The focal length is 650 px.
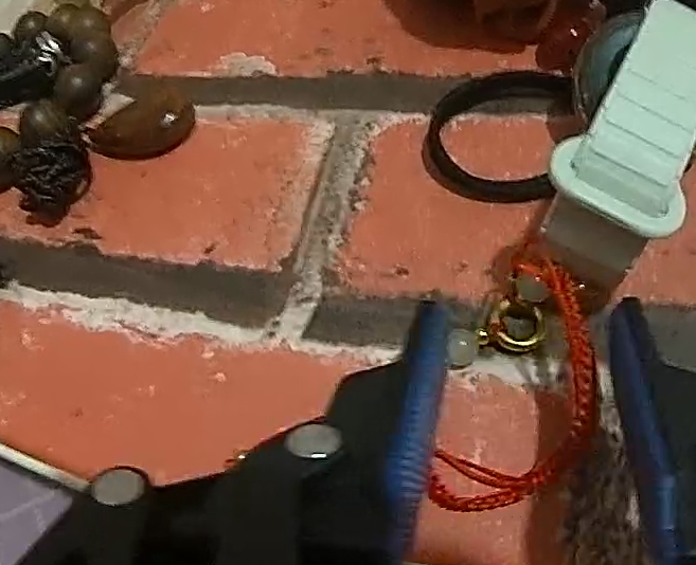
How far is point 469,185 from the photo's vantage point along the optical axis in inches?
6.64

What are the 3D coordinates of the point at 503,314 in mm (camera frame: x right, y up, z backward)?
(35, -8, -148)

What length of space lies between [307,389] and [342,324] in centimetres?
1.9

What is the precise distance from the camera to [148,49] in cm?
24.1

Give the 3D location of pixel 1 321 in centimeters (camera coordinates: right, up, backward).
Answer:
(-11.0, -1.7, -18.5)

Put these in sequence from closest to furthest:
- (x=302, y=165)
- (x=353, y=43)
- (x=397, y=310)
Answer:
1. (x=397, y=310)
2. (x=302, y=165)
3. (x=353, y=43)

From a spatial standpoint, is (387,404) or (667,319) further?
(667,319)

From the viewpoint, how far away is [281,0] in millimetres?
239

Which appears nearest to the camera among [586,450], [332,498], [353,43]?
[332,498]

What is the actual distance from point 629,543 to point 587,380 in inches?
1.44

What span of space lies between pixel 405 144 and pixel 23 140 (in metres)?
0.135

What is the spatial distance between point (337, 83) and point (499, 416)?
0.120m

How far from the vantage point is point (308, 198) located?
0.183 meters

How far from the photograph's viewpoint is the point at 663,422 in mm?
80

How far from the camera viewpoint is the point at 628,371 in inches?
3.71

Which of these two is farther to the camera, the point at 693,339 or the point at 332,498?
the point at 693,339

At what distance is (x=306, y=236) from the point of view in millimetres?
175

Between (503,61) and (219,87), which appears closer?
(503,61)

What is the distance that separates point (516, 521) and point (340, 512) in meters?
0.063

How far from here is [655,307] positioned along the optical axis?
14.0 cm

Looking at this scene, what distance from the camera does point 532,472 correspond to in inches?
5.08

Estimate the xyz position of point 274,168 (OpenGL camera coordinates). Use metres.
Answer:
(-0.022, 0.033, -0.191)

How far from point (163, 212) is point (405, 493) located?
0.137m
